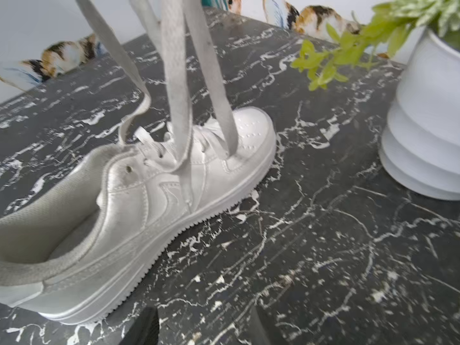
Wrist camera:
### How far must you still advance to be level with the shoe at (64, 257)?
4.3 cm

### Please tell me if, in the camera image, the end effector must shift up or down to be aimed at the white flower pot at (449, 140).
Up

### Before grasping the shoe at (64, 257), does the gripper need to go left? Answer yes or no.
Yes

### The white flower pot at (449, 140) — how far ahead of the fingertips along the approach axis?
9.6 cm

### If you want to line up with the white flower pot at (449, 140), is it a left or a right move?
Right

